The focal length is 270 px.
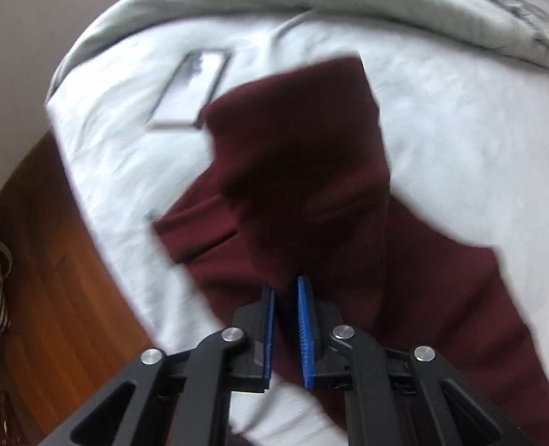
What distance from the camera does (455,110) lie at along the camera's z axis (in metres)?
0.32

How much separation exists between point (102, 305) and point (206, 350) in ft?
3.01

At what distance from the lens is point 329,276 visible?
13.4 cm

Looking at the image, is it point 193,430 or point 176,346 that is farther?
point 176,346

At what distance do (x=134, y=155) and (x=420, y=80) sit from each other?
0.44 metres

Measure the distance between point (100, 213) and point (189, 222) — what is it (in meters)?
0.12

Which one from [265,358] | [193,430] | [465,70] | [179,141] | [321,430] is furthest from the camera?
[465,70]

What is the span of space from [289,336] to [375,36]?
1.704ft

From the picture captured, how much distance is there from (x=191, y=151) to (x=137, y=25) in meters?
0.37

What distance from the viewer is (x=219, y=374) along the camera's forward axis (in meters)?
0.06

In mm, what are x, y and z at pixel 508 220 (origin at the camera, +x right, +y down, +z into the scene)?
(314, 0, 254)

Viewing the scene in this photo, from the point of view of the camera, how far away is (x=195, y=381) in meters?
0.06

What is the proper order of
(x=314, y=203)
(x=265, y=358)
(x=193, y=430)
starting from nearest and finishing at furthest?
(x=193, y=430) → (x=265, y=358) → (x=314, y=203)

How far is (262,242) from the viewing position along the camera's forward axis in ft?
0.43

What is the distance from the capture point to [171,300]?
0.743 feet

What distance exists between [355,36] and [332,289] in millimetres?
462

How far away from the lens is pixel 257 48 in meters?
0.34

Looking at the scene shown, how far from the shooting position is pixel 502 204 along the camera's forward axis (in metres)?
0.26

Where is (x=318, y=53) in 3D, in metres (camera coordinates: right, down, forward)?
(0.067, -0.262, 0.348)

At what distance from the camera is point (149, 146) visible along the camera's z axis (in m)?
0.28

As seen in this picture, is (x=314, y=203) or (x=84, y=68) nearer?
(x=314, y=203)

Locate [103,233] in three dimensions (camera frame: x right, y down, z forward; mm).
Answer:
(-187, 13, 248)

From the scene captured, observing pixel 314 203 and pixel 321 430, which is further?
pixel 321 430
